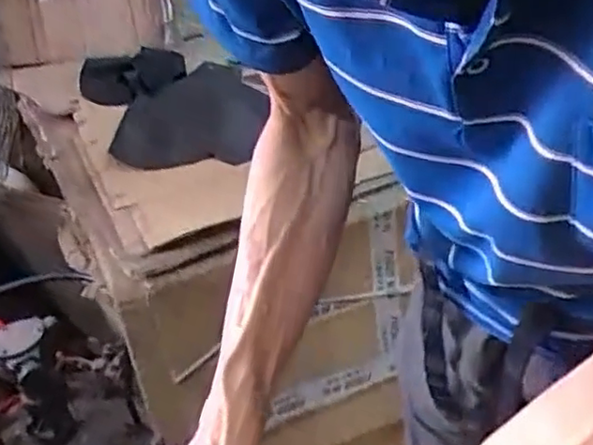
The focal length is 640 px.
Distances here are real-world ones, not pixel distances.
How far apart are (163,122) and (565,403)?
0.902 m

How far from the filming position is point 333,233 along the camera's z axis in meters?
0.481

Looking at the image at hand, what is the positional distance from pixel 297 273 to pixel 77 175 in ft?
2.203

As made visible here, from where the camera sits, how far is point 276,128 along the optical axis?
489mm

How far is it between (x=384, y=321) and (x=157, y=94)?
1.976 ft

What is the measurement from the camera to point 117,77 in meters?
1.249

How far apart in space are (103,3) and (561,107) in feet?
4.379

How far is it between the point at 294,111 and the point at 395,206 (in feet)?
1.621

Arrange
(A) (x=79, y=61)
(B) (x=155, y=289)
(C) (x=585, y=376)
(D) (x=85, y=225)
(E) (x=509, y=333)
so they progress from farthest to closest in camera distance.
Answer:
(A) (x=79, y=61) > (D) (x=85, y=225) > (B) (x=155, y=289) > (E) (x=509, y=333) > (C) (x=585, y=376)

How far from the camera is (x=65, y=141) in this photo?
1098 mm

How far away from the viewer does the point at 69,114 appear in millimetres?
1200

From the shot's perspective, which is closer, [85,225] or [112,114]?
[85,225]

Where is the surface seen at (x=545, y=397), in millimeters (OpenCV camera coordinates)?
(144, 101, 373)

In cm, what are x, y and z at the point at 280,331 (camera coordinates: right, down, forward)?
(-1.1, 7.6, 44.1)

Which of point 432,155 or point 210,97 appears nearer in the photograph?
point 432,155

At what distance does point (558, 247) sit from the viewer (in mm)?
340

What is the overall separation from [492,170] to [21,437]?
937 mm

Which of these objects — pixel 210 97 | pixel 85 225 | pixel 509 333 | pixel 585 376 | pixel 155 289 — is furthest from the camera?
pixel 210 97

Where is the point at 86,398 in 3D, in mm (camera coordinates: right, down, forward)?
(-348, 292, 1044)

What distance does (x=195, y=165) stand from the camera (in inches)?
40.96

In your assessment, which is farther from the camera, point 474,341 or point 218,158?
point 218,158

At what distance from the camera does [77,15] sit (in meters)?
1.421

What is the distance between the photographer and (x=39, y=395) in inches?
39.17
